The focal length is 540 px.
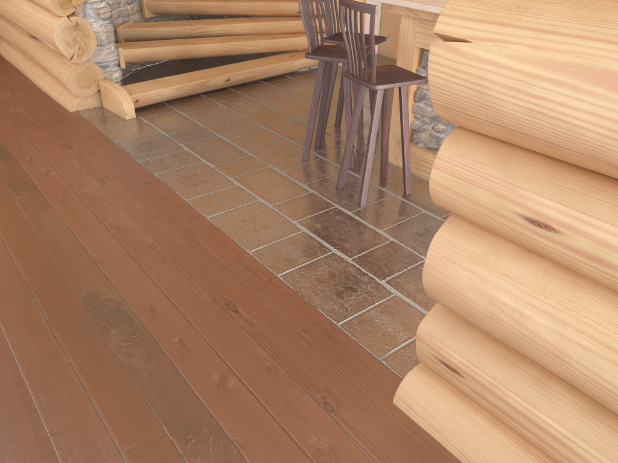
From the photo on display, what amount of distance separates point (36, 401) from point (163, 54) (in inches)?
173

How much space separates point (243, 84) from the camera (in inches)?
244

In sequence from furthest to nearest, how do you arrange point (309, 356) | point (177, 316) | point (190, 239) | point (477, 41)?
1. point (190, 239)
2. point (177, 316)
3. point (309, 356)
4. point (477, 41)

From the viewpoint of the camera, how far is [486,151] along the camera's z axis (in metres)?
1.70

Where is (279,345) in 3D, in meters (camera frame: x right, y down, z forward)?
(-0.14, 0.55, 2.57)

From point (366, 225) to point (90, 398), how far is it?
1.95 metres

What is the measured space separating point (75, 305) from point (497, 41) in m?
2.36

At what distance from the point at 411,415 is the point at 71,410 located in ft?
4.63

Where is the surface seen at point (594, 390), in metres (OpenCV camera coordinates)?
(0.83, 0.46, 1.56)

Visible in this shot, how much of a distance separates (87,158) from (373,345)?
9.81 feet

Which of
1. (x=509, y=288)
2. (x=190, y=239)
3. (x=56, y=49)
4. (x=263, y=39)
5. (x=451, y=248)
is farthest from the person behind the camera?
(x=263, y=39)

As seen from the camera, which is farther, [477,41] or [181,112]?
[181,112]

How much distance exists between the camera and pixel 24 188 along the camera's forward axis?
12.8 feet

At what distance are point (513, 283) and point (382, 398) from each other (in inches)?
34.7

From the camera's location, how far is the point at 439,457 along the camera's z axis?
6.76 feet

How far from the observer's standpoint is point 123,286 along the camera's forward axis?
115 inches

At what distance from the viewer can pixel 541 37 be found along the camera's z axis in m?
1.37

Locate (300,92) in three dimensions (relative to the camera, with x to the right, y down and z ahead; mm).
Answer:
(-91, -1547, 5954)

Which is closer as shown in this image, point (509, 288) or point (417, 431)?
point (509, 288)

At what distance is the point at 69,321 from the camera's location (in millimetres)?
2689

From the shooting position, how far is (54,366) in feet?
7.96

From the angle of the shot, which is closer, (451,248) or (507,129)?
(507,129)

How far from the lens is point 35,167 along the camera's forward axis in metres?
4.20
